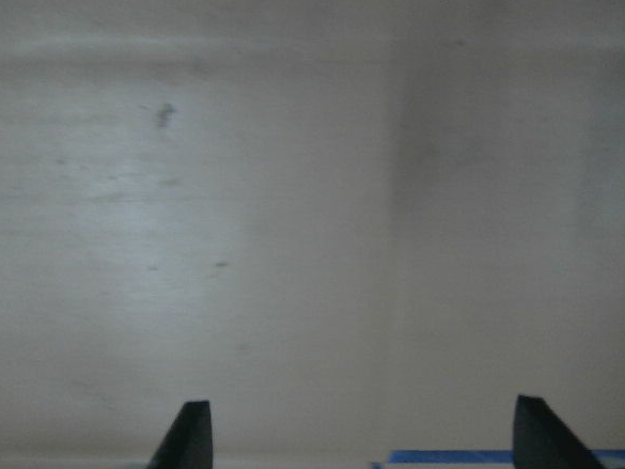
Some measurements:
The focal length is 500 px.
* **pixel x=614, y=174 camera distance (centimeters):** 24.7
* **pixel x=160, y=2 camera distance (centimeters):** 22.7
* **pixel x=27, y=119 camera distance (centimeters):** 24.6
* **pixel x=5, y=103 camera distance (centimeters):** 24.3
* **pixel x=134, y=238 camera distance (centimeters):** 26.5
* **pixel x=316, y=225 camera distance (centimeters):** 26.0
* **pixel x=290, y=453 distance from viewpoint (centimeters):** 30.8
